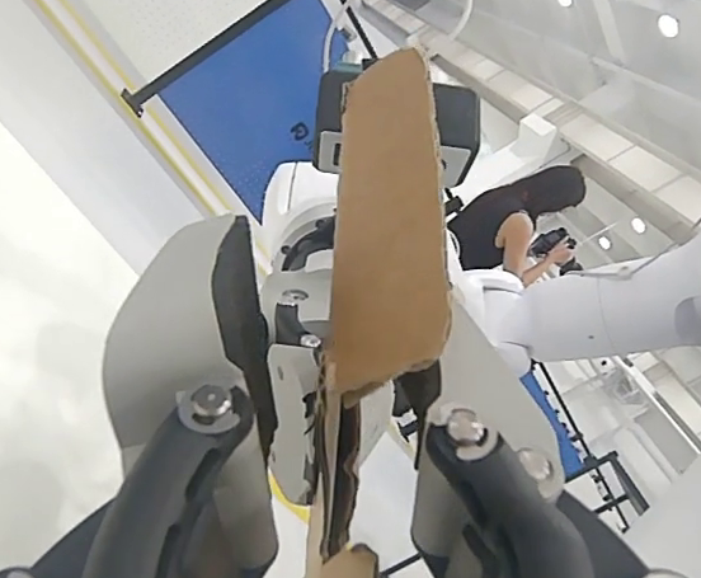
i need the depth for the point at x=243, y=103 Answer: Roughly 301.2 centimeters from the viewpoint.
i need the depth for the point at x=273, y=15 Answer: Roughly 278.9 centimeters from the viewpoint.
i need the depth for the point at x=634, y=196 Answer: Roughly 643.9 centimeters from the viewpoint.
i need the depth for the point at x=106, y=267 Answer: Roughly 62.5 centimeters from the viewpoint.
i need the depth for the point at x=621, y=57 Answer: Roughly 619.6 centimeters from the viewpoint.
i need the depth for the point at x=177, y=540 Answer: Roughly 7.4 centimeters from the viewpoint.
